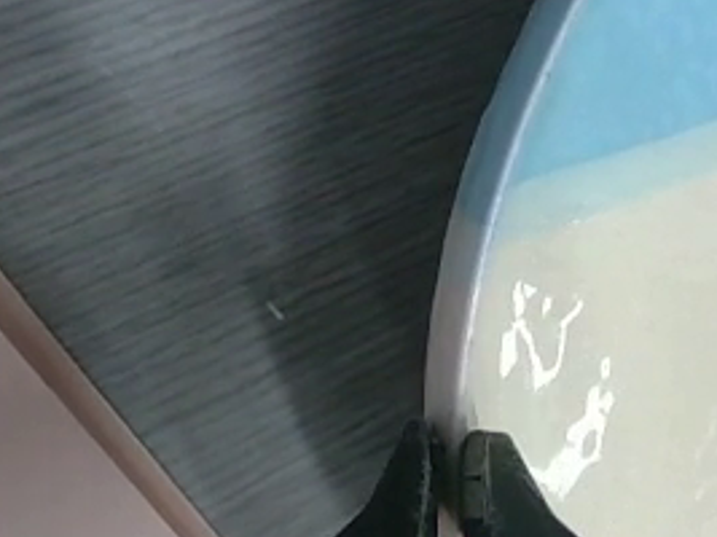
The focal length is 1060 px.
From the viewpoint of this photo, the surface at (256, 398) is 189 mm away.
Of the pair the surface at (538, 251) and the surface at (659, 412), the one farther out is the surface at (659, 412).
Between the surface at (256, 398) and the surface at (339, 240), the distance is 32 mm.
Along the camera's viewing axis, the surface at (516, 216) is 164 mm out.
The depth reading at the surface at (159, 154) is 170 mm.
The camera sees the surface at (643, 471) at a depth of 201 mm.
